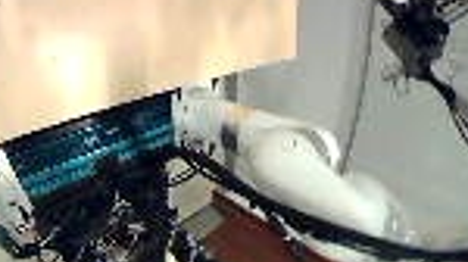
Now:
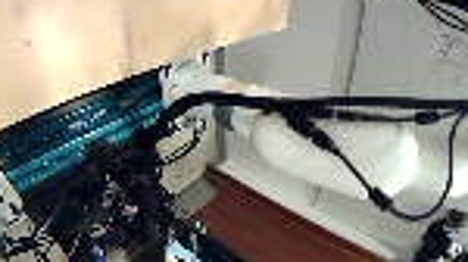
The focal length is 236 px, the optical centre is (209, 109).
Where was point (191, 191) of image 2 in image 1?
[198, 218]
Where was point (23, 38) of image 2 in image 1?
[47, 54]
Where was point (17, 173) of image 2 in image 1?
[30, 179]
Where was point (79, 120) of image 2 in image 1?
[93, 135]
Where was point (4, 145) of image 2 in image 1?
[20, 152]
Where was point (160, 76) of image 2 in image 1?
[172, 99]
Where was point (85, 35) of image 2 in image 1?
[105, 57]
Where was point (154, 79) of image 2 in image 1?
[166, 102]
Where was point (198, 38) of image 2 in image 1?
[208, 64]
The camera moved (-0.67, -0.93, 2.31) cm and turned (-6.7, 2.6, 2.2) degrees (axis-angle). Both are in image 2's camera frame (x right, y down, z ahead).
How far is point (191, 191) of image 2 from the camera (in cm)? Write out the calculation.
Same point in image 1: (198, 218)
Lens distortion: too large to triangulate
Estimated depth ~ 177.9 cm
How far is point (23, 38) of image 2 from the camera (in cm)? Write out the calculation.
Same point in image 1: (47, 54)
Lens distortion: too large to triangulate
Estimated depth ~ 23.3 cm
